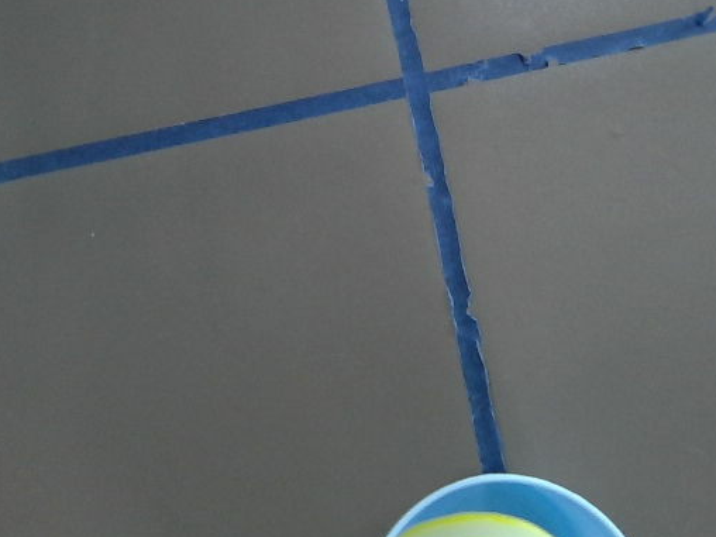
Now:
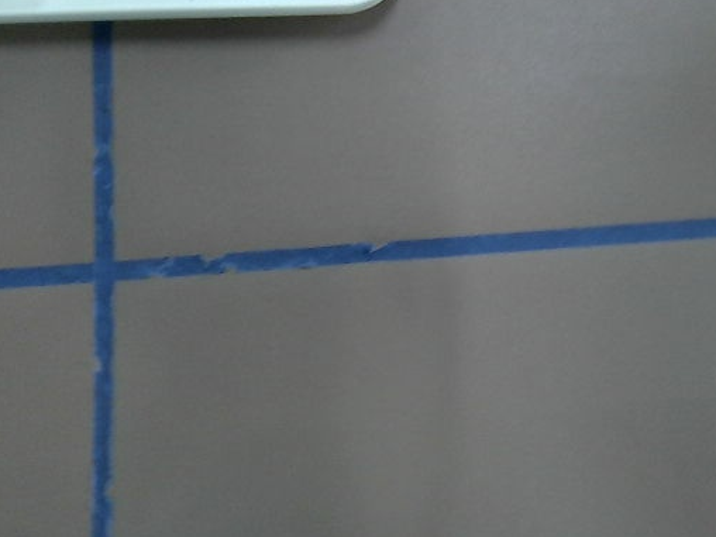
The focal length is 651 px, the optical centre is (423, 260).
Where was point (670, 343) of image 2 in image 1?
out of view
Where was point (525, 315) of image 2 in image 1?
out of view
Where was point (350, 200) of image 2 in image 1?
out of view
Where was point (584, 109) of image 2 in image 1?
out of view
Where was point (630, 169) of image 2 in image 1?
out of view
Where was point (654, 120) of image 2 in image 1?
out of view
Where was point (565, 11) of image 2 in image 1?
out of view
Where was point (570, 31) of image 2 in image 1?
out of view
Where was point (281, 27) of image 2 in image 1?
out of view
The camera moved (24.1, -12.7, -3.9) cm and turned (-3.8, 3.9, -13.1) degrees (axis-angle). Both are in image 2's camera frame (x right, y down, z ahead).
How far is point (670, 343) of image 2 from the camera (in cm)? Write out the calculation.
In image 1: out of view, so can't triangulate
Depth by eye ~ 33.8 cm
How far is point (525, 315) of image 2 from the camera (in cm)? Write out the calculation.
In image 1: out of view, so can't triangulate
Depth by eye ~ 33.6 cm
